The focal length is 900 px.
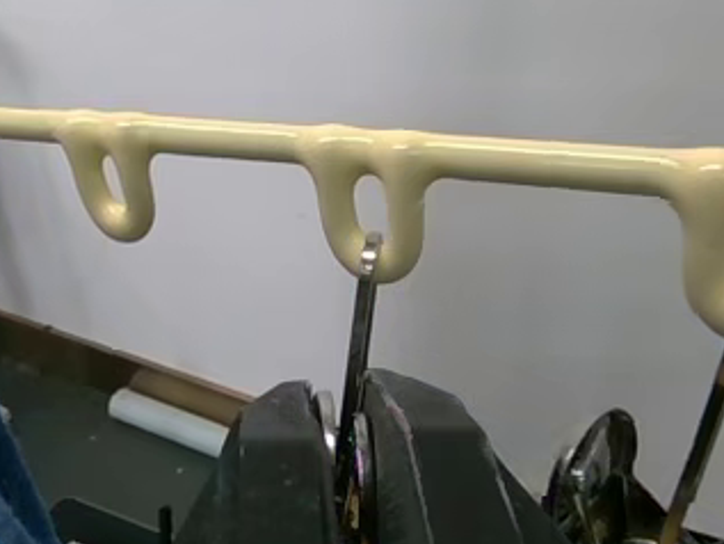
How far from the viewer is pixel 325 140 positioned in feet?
0.367

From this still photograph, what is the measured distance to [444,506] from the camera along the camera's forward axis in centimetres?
7.3

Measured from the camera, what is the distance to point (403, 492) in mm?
78

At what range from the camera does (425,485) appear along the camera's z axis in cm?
7.5

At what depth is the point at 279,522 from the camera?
0.230 feet
